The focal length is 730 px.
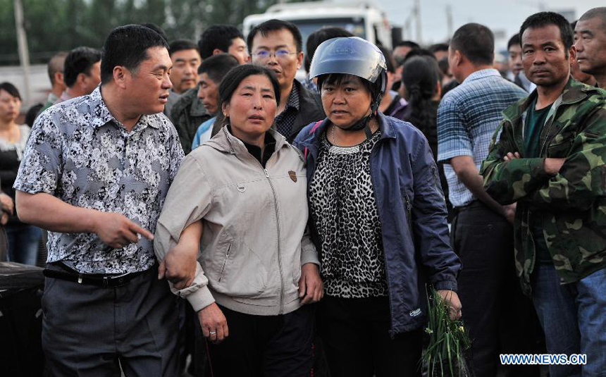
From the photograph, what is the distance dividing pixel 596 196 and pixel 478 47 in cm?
195

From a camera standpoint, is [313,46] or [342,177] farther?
[313,46]

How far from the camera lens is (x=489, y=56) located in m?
5.34

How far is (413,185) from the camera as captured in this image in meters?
3.71

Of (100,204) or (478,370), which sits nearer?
(100,204)

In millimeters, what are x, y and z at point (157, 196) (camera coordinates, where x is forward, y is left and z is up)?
(3633, 726, -42)

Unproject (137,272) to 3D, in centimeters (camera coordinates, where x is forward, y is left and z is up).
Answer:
(357, 82, -41)

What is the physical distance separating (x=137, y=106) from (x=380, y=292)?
1514mm

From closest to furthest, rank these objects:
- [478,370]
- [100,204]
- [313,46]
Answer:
[100,204]
[478,370]
[313,46]

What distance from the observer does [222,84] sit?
384 cm

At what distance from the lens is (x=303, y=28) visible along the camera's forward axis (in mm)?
14234

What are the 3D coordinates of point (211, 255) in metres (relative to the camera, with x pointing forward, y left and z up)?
(3.58, 0.45, -0.33)

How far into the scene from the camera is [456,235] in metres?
5.03

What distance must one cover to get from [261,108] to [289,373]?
135 centimetres

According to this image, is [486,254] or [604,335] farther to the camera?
[486,254]

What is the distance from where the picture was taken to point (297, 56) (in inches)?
203

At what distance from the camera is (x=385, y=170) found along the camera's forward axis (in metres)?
3.62

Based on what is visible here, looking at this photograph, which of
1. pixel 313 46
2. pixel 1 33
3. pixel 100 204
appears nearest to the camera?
pixel 100 204

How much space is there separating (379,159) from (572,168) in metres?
1.02

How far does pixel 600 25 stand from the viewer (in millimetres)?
4332

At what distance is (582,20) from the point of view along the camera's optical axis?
441 cm

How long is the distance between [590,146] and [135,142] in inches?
91.1

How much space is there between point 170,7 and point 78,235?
6387 cm
